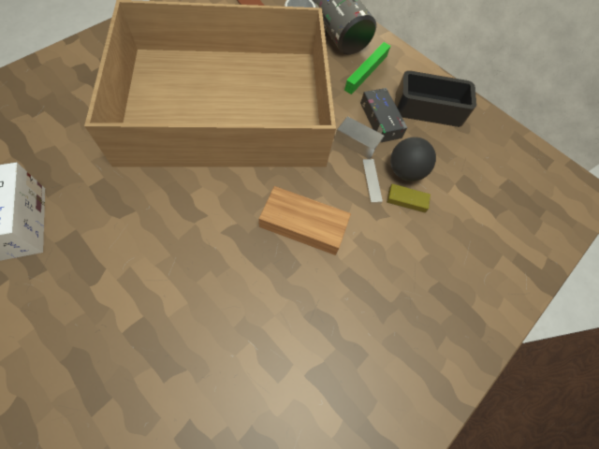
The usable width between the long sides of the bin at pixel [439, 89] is 0.042 m.
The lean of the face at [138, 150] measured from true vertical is 0°.
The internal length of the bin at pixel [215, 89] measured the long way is 0.267 m.
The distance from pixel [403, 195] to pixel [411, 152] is 0.054 m.
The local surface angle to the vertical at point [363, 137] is 89°.
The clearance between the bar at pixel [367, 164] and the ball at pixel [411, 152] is 0.020 m.
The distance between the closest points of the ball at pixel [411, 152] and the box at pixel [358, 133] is 0.021 m.
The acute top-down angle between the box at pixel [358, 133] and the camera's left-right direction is 32°.
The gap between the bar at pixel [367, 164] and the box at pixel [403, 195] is 0.007 m.
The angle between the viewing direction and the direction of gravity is 26°.
